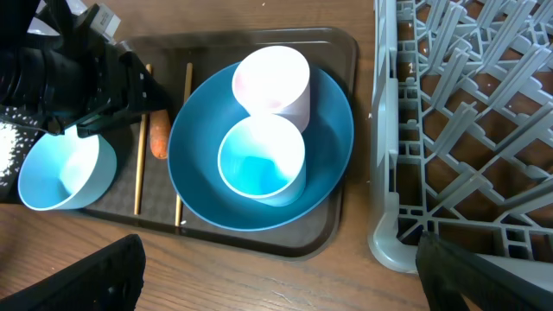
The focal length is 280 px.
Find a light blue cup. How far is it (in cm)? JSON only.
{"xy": [70, 164], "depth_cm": 39.6}
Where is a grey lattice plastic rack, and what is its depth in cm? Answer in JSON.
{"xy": [448, 85], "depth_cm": 26.2}
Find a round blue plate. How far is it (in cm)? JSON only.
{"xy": [212, 111], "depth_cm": 34.6}
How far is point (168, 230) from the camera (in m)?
0.324
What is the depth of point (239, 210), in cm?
29.9
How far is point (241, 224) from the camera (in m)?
0.267
